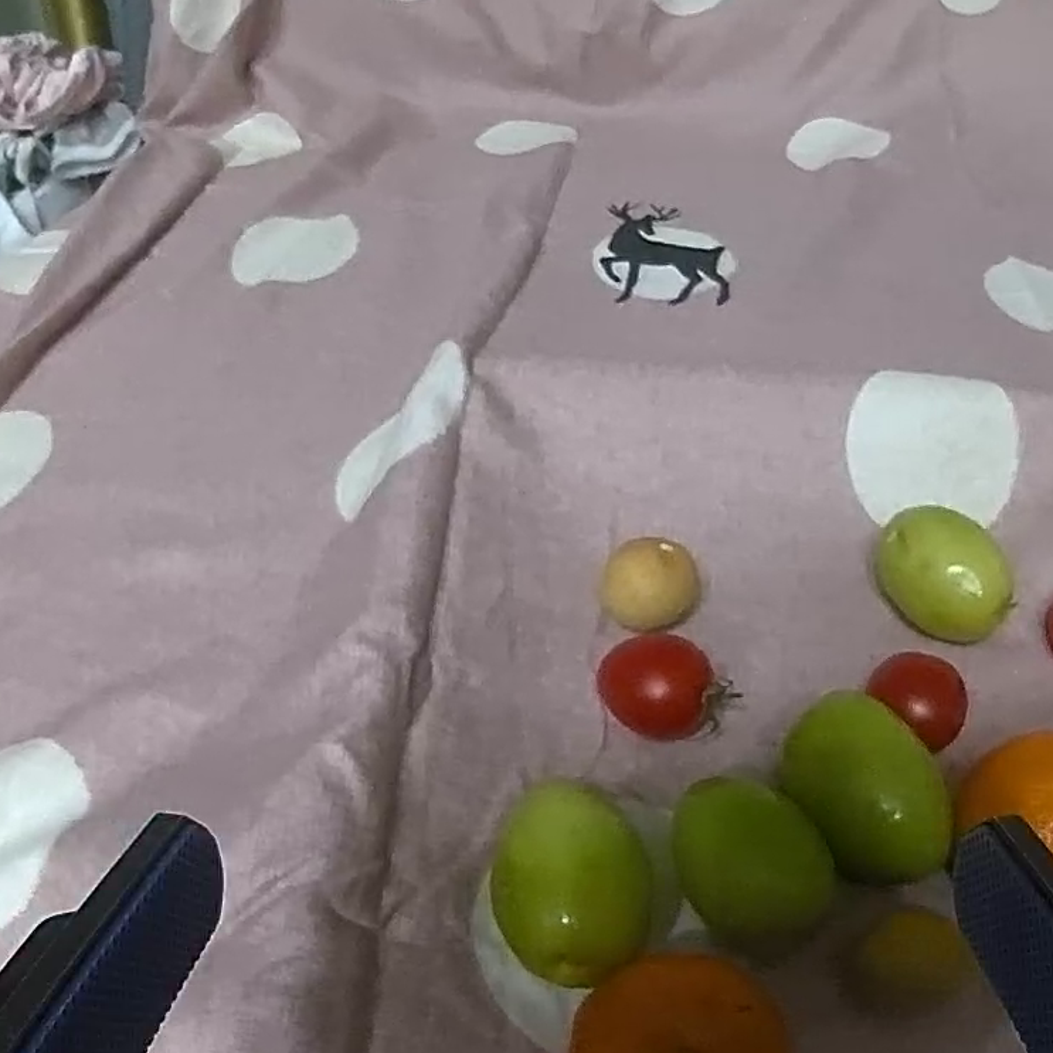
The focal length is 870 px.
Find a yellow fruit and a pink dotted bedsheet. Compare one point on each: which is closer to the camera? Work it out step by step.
Yellow fruit: pixel (648, 591), depth ≈ 24.3 cm
Pink dotted bedsheet: pixel (553, 209), depth ≈ 43.5 cm
Compare the depths: 24.3 < 43.5
Closer to the camera: yellow fruit
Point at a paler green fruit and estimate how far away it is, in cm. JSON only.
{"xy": [852, 764], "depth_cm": 19.1}
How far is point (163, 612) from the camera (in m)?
0.256
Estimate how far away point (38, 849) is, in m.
0.192
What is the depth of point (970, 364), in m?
0.349
